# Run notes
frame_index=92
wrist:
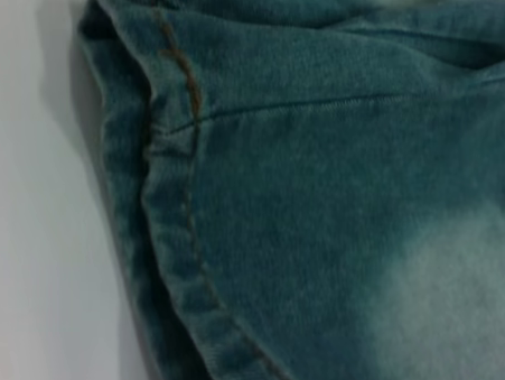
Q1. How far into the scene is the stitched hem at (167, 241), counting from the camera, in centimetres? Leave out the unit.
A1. 19.1

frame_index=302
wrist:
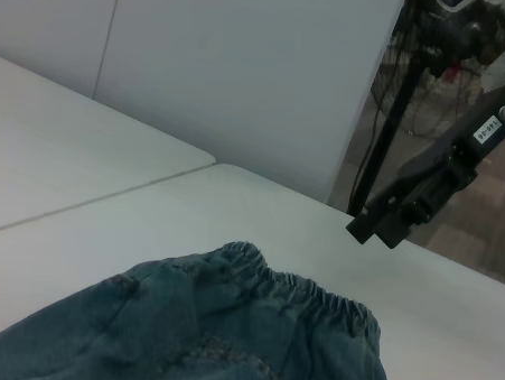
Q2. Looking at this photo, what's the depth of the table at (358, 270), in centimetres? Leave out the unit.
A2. 69.5

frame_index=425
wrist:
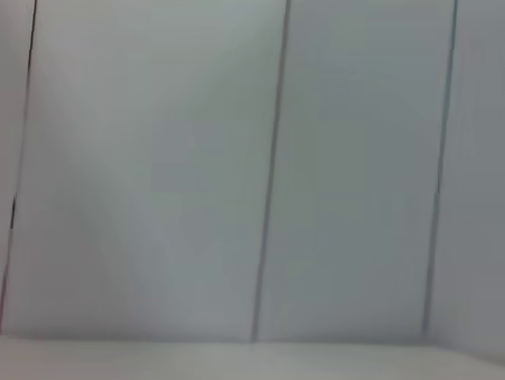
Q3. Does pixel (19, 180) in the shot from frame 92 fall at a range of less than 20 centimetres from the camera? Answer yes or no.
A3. Yes.

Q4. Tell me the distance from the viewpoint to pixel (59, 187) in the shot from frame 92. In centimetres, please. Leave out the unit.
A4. 17.4

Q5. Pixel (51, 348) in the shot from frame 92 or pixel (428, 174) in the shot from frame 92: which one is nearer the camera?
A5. pixel (51, 348) in the shot from frame 92

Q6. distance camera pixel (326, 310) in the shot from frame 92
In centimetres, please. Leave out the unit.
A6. 22.8

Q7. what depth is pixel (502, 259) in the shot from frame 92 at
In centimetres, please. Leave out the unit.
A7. 30.6

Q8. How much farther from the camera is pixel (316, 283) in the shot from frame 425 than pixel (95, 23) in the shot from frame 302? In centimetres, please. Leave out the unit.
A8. 14.9

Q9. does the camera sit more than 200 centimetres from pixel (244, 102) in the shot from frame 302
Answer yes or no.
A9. No.

